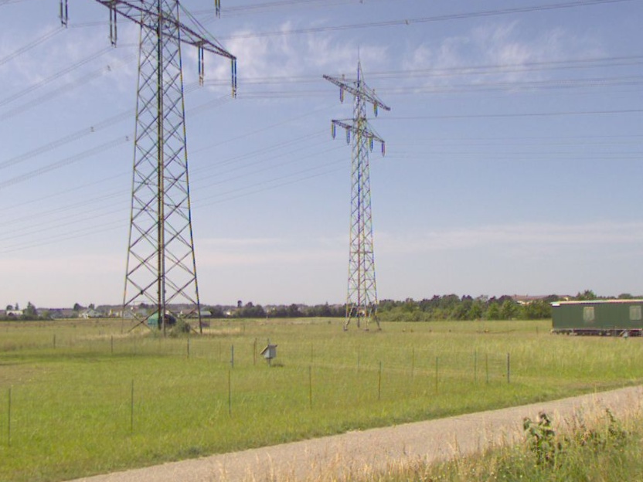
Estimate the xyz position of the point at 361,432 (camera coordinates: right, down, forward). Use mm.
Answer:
(770, 3675, 15175)

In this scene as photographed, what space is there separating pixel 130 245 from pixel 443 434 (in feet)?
173

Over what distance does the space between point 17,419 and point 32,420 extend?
1.27 feet

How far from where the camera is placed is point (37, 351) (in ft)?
147

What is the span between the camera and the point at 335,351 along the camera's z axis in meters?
41.7

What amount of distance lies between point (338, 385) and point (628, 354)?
1944 cm

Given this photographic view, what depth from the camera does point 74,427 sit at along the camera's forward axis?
15210 millimetres

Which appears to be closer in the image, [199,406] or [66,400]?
[199,406]

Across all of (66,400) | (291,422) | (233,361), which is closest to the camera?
(291,422)

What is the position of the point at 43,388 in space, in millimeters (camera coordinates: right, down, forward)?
(-8530, 4346, 22630)

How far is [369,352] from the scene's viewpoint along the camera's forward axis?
40.7 meters

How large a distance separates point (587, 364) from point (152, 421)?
21788 millimetres

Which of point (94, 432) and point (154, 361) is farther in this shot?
point (154, 361)

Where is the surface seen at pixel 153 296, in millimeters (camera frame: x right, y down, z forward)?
(-13912, 4413, 62223)

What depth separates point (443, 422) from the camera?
1673cm

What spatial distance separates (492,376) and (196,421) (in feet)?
50.1

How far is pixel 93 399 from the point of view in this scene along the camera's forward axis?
1975 cm

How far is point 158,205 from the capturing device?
6763cm

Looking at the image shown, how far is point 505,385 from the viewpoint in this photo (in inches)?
954

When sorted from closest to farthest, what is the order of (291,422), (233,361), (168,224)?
(291,422), (233,361), (168,224)

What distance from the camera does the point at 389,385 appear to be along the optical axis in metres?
24.4

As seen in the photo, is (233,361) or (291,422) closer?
(291,422)

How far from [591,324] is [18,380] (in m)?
65.3
